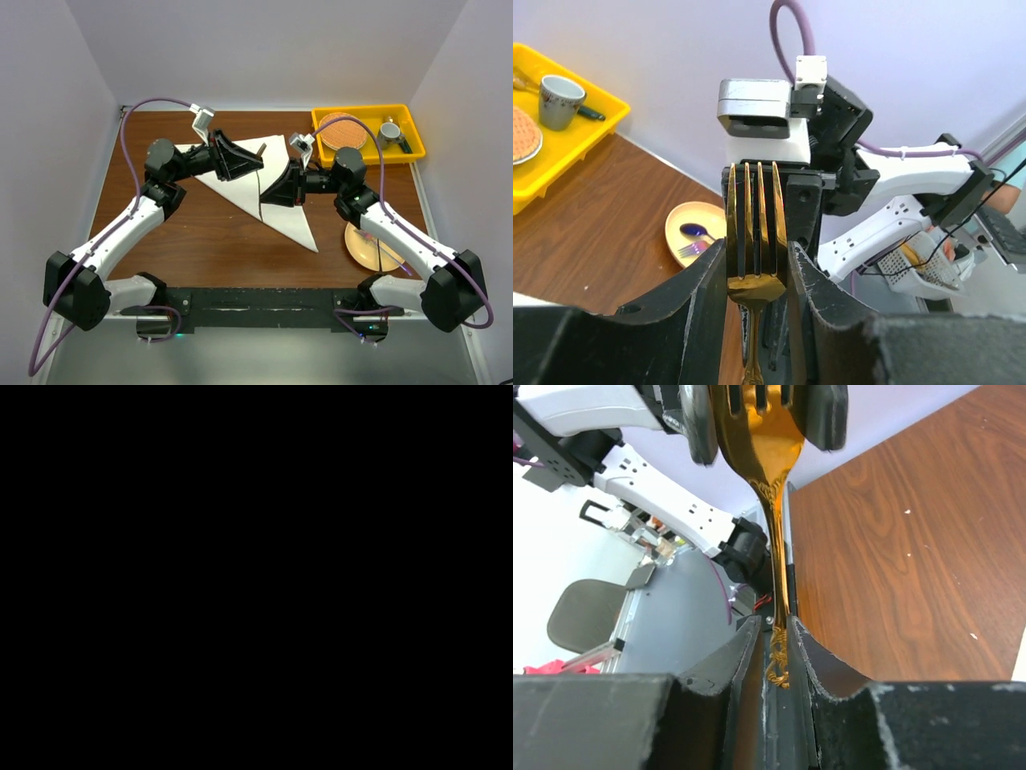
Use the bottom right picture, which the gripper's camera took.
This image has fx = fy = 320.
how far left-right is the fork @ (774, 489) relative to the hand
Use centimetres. right: 0.1
